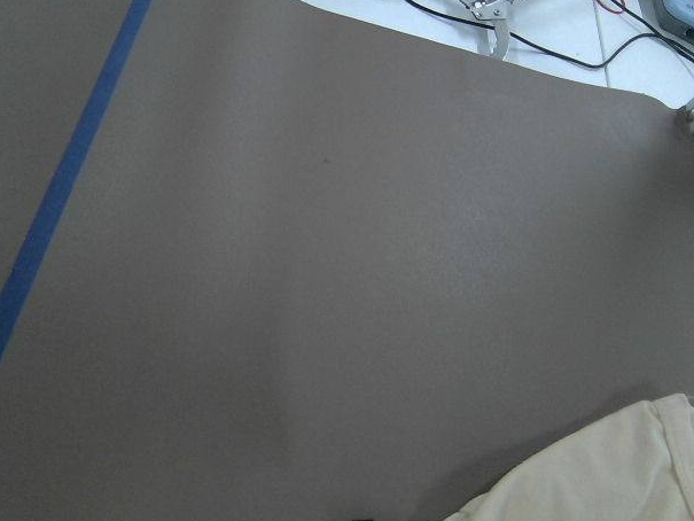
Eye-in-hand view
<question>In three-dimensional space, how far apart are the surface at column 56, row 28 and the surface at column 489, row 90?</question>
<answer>0.255 m</answer>
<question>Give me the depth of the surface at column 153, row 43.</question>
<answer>0.300 m</answer>
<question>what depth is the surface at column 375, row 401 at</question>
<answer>0.238 m</answer>
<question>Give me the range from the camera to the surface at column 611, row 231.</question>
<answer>0.316 m</answer>
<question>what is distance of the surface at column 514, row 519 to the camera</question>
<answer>0.226 m</answer>
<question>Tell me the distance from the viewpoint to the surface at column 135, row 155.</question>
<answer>0.266 m</answer>
